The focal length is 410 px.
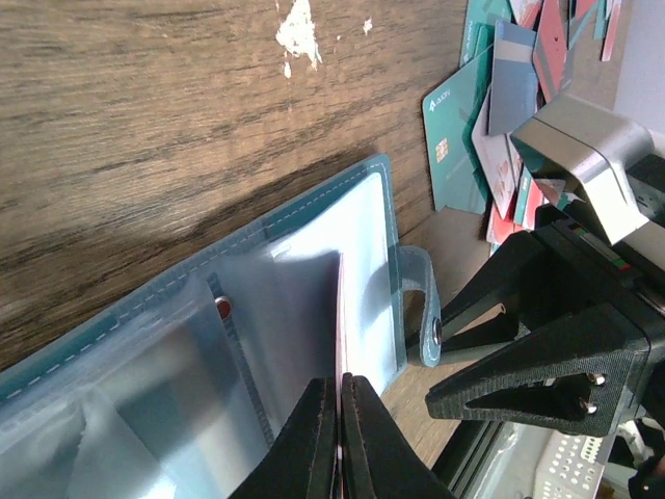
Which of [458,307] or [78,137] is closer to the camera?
[78,137]

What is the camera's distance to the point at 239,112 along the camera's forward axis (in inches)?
3.86

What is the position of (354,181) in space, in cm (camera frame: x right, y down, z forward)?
(0.6, -2.3, 12.9)

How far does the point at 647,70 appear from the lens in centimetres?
56.5

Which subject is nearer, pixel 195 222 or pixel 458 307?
pixel 195 222

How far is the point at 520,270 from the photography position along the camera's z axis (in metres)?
0.180

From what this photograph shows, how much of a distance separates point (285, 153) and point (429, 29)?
0.090m

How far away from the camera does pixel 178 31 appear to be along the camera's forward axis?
8.3 centimetres

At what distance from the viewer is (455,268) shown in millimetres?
226

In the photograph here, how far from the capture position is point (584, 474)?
0.635 m

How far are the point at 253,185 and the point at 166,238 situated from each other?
27 mm

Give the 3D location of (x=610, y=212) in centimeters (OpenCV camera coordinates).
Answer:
(8.8, -1.3, 13.0)

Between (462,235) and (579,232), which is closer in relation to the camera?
(579,232)

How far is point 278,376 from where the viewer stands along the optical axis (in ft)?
0.373

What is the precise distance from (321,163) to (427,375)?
0.149 meters

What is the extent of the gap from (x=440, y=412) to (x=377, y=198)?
0.095 meters

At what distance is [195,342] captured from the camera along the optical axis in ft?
0.297

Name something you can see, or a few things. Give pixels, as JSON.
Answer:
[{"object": "clear sleeve", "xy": [302, 301]}]
